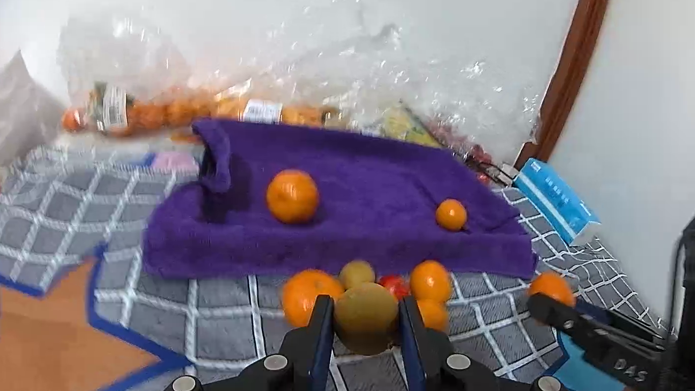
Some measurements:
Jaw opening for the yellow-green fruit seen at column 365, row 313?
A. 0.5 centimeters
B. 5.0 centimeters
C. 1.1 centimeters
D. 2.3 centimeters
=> D
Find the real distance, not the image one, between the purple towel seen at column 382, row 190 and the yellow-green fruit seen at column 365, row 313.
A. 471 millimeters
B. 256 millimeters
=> B
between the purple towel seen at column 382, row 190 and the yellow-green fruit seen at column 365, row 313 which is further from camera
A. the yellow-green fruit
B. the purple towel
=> B
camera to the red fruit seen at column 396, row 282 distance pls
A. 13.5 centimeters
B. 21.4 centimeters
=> B
